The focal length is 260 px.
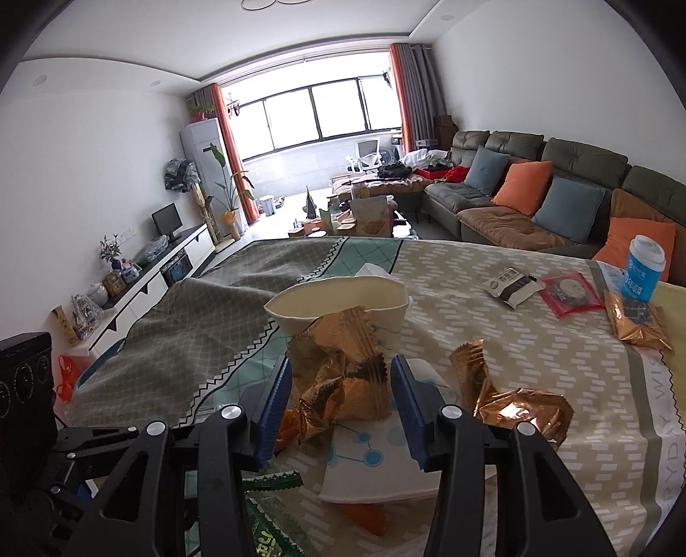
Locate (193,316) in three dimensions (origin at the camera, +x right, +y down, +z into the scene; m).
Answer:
(-0.194, 0.028, 0.314)

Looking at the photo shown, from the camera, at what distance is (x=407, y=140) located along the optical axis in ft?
10.033

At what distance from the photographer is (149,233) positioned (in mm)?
2070

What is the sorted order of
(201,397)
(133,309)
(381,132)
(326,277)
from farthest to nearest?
(381,132), (133,309), (326,277), (201,397)

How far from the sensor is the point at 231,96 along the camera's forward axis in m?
3.254

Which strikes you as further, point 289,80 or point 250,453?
point 289,80

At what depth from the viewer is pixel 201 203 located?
273.4 centimetres

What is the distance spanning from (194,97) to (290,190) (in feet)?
8.118

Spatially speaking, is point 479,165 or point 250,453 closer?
point 250,453

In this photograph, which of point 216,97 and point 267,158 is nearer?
point 216,97

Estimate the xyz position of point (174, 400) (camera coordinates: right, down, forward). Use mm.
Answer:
(-155, 99, 199)

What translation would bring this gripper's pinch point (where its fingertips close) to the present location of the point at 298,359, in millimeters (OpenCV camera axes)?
(-24, 0, 17)

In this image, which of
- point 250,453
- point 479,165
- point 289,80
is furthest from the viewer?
point 289,80

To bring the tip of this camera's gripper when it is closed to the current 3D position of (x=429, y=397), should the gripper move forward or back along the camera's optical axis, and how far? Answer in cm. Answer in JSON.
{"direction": "back", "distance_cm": 4.5}

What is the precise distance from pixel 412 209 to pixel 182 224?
2416 mm

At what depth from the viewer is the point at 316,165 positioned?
4353 millimetres

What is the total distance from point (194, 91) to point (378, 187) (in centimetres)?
311.2

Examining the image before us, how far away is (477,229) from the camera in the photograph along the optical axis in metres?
1.258

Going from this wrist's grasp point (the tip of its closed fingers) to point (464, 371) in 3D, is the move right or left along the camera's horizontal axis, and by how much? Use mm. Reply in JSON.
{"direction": "right", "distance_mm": 60}

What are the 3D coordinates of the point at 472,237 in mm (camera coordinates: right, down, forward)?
(775, -338, 1364)

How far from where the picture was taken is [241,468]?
0.207 ft

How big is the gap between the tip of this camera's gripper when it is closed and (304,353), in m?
0.025

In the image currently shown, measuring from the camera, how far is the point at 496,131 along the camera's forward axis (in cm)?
169.9

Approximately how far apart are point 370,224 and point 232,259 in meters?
0.783

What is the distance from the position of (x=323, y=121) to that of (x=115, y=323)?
453.0 centimetres

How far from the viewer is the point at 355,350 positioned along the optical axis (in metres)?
0.129

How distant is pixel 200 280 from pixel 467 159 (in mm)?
2558
